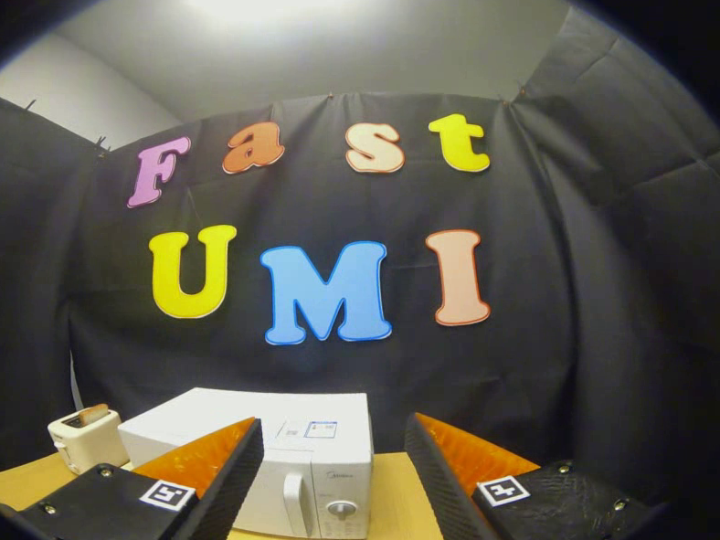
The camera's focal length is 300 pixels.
depth at the shut microwave at column 291, row 465:
11.9 inches
depth at the surface at column 361, row 255:
31.6 inches
depth at the surface at column 251, row 358:
29.6 inches
depth at the surface at column 129, row 341:
29.8 inches
depth at the surface at column 391, row 172:
33.8 inches
depth at the surface at column 324, row 407:
19.7 inches
camera range to the surface at column 310, row 214:
32.6 inches
camera range to the surface at column 302, row 505:
10.6 inches
